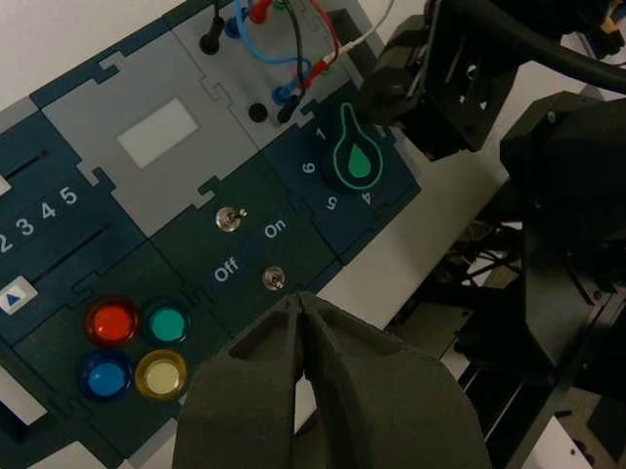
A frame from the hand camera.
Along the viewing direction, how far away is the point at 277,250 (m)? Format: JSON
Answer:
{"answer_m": 0.303}
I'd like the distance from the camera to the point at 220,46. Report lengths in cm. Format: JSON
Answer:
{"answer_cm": 28.7}
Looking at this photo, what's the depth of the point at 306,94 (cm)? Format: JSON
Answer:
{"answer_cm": 31.7}
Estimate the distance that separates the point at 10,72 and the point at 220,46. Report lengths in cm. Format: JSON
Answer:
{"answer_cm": 16.6}
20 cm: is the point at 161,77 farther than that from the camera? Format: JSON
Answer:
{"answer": true}
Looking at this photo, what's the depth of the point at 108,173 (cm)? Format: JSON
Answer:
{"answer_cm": 25.2}
